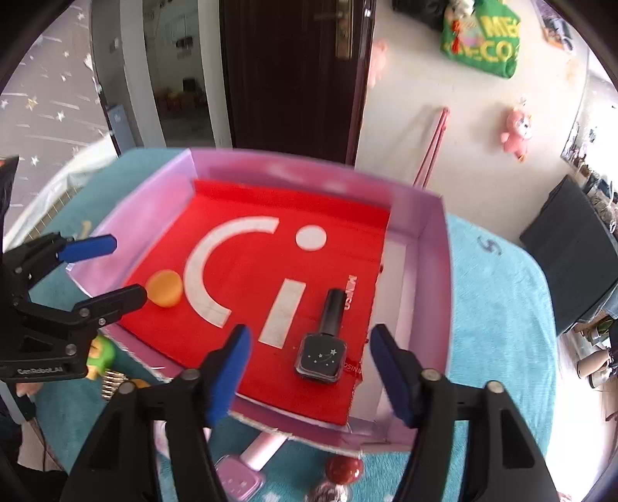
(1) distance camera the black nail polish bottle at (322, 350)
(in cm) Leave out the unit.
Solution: 16.1
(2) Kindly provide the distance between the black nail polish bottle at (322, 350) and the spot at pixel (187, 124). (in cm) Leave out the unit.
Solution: 370.5
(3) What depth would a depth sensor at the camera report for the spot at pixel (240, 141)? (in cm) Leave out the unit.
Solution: 120.7
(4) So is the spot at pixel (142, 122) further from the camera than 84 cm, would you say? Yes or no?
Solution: yes
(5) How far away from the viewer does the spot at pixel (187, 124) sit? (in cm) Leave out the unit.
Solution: 261.3
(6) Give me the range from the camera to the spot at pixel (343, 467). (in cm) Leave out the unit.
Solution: 11.1
